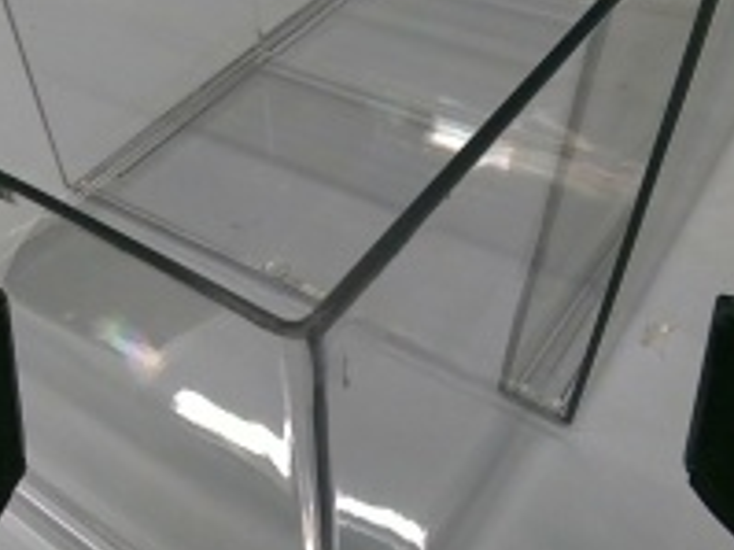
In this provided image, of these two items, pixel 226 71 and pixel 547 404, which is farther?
pixel 226 71

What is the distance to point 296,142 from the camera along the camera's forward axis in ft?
0.823

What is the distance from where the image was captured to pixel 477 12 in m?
0.302

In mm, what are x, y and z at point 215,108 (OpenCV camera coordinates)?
(-50, -55, 263)

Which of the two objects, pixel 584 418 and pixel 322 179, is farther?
pixel 322 179

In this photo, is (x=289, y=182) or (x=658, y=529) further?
(x=289, y=182)

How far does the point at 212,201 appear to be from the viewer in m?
0.232

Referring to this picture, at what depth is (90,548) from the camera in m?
0.160

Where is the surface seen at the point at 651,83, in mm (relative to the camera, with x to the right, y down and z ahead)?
(40, -27, 119)

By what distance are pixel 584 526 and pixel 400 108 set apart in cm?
14.7

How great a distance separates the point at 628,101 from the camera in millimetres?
122

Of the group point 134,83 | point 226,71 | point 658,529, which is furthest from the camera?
point 226,71

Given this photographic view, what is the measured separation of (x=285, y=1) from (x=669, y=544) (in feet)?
0.700

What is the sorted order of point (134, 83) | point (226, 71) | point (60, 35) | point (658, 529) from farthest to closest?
point (226, 71) > point (134, 83) > point (60, 35) > point (658, 529)

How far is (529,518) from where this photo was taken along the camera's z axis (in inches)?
6.44

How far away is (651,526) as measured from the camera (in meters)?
0.163

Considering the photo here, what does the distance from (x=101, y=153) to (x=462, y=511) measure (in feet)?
0.492

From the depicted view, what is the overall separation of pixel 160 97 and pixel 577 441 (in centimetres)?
15.9

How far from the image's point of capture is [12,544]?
0.523ft

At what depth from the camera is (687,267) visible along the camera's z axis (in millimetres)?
213

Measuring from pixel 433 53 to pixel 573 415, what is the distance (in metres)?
0.154

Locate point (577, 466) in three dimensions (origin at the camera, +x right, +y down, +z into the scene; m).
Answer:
(0.044, 0.040, 0.172)

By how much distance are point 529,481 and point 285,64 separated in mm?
173
